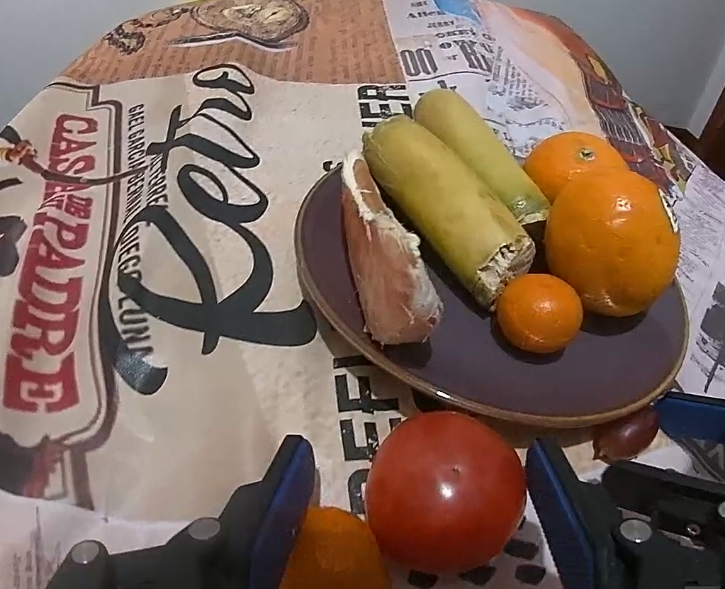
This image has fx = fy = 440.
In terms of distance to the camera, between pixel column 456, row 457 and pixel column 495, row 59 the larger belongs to pixel column 495, row 59.
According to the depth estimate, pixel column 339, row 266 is eighteen centimetres from the camera.
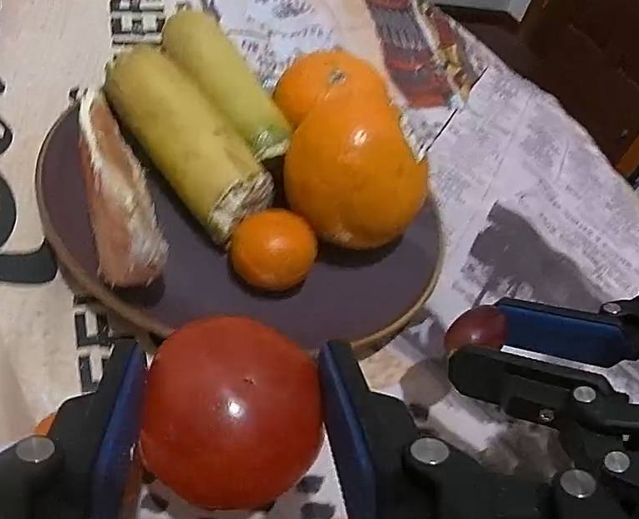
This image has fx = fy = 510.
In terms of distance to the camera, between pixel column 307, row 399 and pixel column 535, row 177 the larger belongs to pixel column 535, row 177.
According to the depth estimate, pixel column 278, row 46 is thirty-five centimetres from the camera.
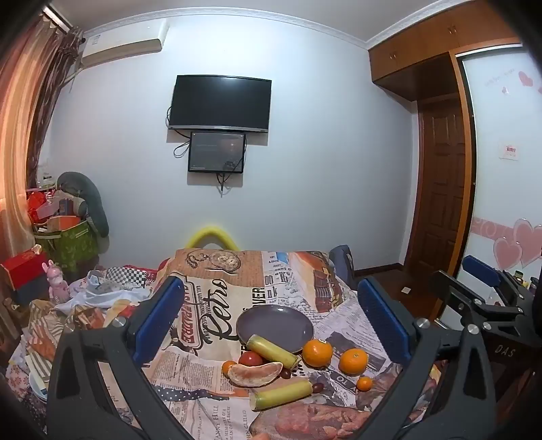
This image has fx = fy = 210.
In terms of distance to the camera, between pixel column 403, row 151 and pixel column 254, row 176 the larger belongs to pixel column 403, row 151.
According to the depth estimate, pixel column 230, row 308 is fifty-six centimetres from the camera.
